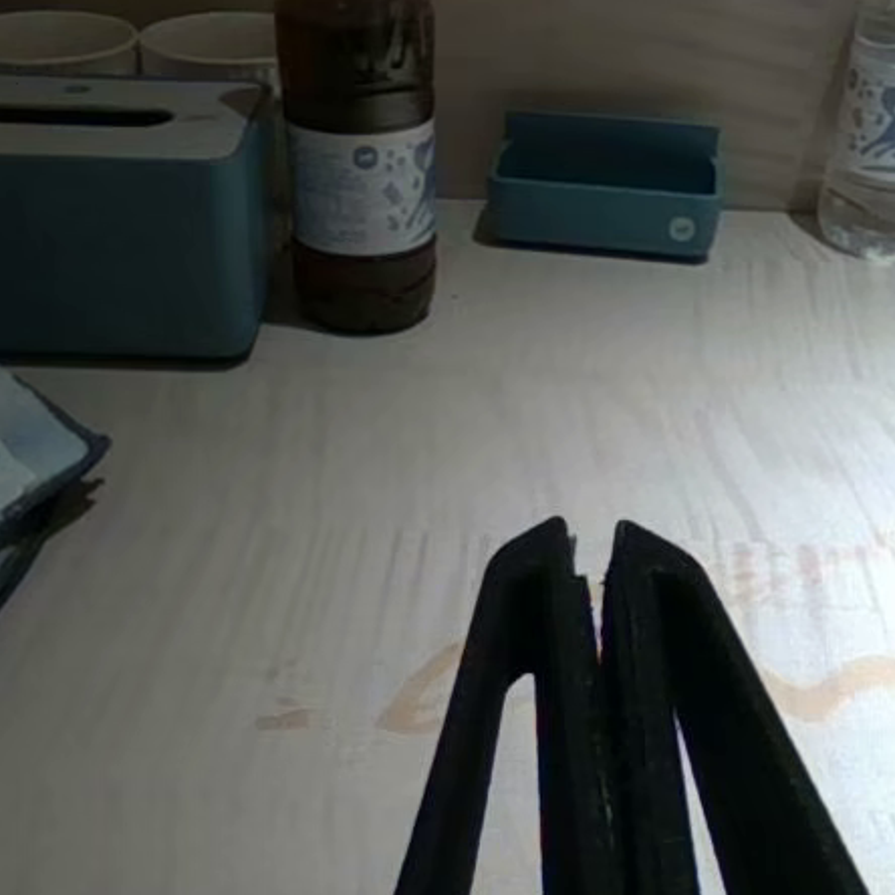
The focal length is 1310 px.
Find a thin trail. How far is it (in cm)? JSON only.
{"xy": [849, 682], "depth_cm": 40.5}
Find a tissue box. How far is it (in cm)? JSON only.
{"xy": [51, 208], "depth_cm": 50.0}
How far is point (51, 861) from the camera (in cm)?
33.8
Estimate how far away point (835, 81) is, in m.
0.666
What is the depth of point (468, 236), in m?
0.671
